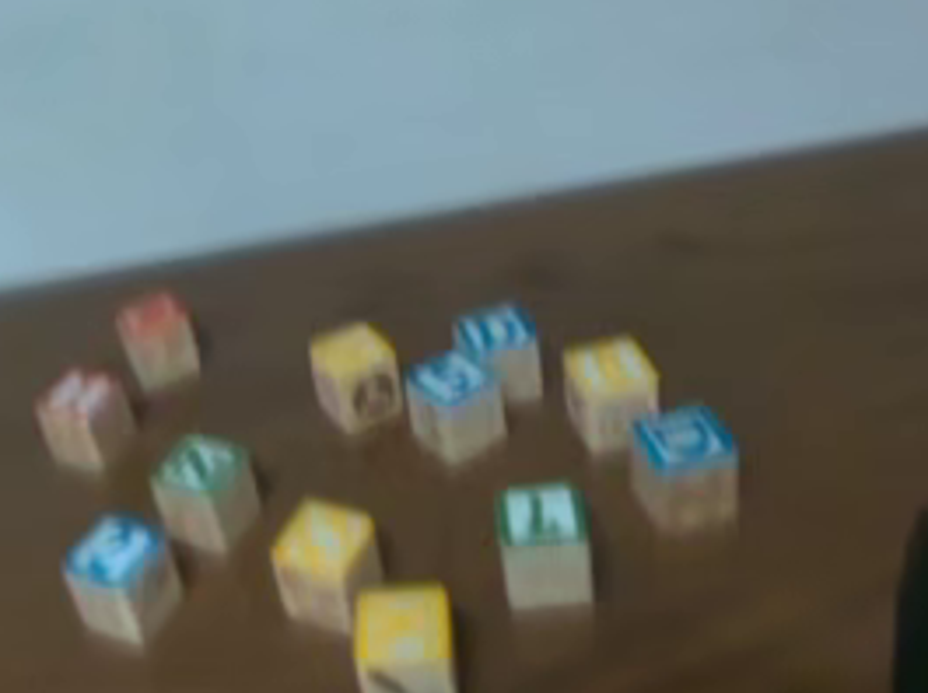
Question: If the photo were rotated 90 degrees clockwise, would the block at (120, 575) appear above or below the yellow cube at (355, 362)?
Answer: above

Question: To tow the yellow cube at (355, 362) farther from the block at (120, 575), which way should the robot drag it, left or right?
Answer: right

